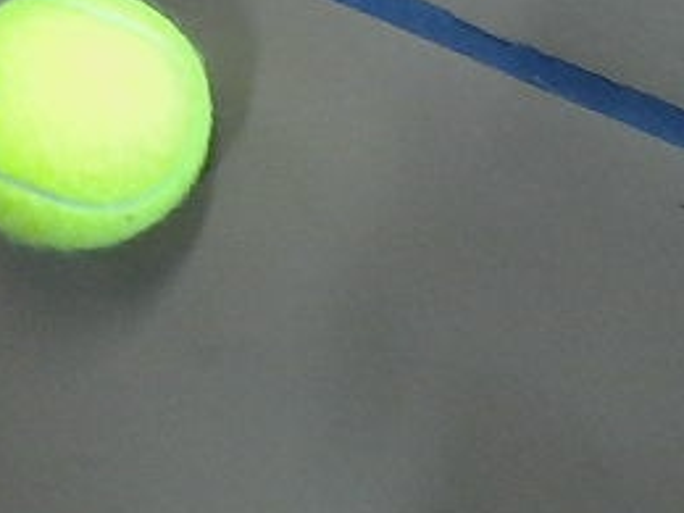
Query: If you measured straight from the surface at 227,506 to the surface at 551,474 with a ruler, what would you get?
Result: 9.2 cm
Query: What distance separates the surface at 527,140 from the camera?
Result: 33.0 cm
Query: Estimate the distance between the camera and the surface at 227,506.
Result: 36.0 cm
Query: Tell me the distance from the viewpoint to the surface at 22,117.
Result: 30.2 cm
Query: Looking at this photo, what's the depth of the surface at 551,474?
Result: 33.2 cm
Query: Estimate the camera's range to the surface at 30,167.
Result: 30.6 cm
